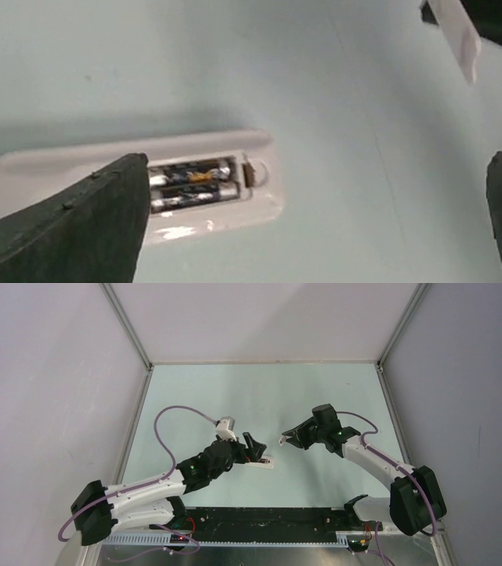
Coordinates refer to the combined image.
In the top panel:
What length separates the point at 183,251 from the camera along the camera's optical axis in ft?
0.946

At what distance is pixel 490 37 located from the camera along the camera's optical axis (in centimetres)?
22.8

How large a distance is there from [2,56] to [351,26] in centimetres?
20.4

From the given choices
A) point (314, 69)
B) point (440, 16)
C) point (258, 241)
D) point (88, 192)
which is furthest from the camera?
point (314, 69)

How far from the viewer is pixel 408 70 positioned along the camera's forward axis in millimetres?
381

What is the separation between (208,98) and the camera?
308 millimetres

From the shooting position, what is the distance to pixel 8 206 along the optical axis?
0.244m

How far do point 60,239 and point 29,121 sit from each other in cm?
17.5

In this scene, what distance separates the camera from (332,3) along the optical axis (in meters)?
0.360

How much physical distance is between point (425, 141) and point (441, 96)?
0.039m

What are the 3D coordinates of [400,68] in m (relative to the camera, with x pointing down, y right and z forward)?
(-0.050, 0.103, 0.378)

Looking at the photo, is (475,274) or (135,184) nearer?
(135,184)

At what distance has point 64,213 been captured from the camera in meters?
0.109

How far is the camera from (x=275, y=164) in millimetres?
296

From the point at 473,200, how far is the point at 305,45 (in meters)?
0.165

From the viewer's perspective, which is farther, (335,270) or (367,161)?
(367,161)

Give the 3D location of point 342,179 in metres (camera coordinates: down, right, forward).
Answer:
(0.022, 0.055, 0.339)
